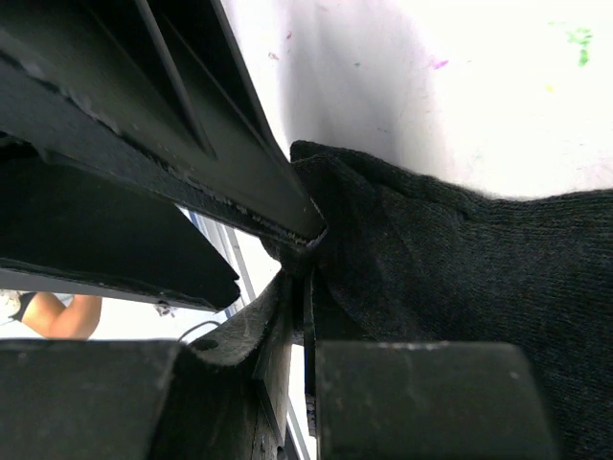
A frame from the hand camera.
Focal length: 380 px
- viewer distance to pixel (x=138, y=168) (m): 0.067
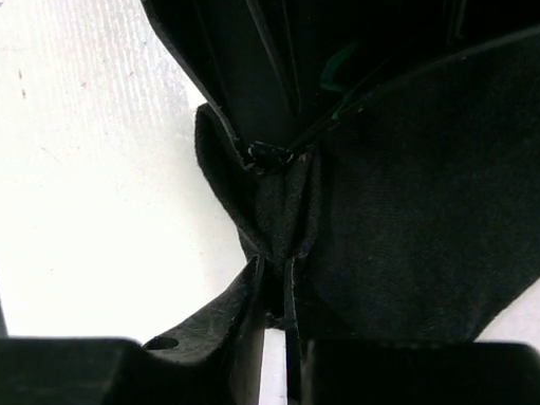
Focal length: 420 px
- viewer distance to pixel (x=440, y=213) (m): 0.153
